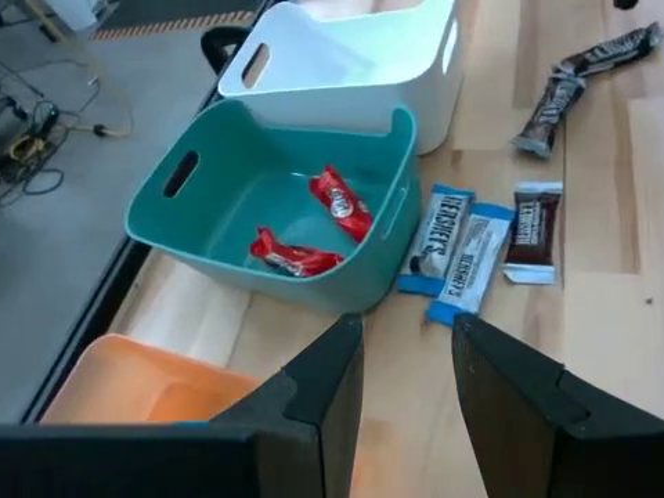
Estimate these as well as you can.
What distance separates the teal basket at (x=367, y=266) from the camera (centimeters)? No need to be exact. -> 26 centimeters
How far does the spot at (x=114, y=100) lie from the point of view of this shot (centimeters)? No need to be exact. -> 268 centimeters
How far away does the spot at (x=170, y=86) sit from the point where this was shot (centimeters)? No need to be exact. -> 253 centimeters
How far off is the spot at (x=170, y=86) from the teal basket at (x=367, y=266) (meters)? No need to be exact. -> 2.60 meters
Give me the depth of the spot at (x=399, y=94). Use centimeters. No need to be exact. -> 32 centimeters
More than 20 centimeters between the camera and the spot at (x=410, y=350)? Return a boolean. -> true
